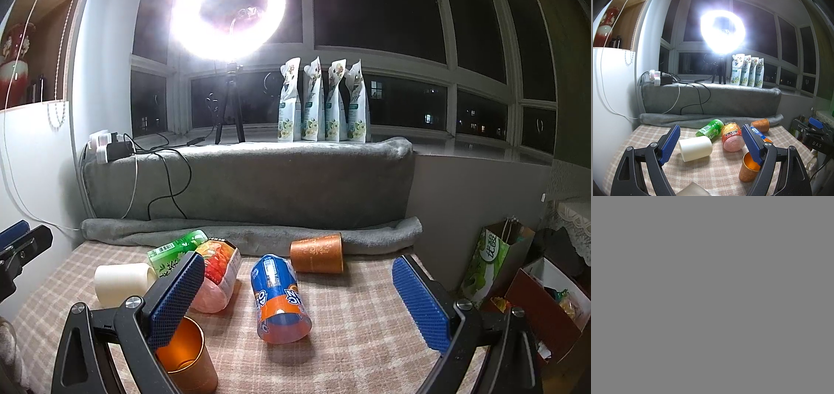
<question>Tell me: pixel (720, 44) or the white cup at (696, 148), which is nearer the camera?</question>
<answer>The white cup at (696, 148).</answer>
<question>Determine the distance from the power strip at (657, 77) to the checked cloth at (713, 174). In m, please. Round it.</question>
<answer>Approx. 0.46 metres.</answer>
<question>how about pixel (708, 126), is it farther than 0.2 metres from the camera
Return a boolean.</question>
<answer>True</answer>
<question>From the camera, how far is the checked cloth at (713, 174) in m? Round it.</question>
<answer>Approx. 0.21 metres.</answer>
<question>whether the green cup at (711, 130) is farther from the viewer than the grey padded ledge at (713, 98)
Return a boolean.</question>
<answer>False</answer>
<question>Estimate depth: the power strip at (657, 77). In m, please. Round it.</question>
<answer>Approx. 0.39 metres.</answer>
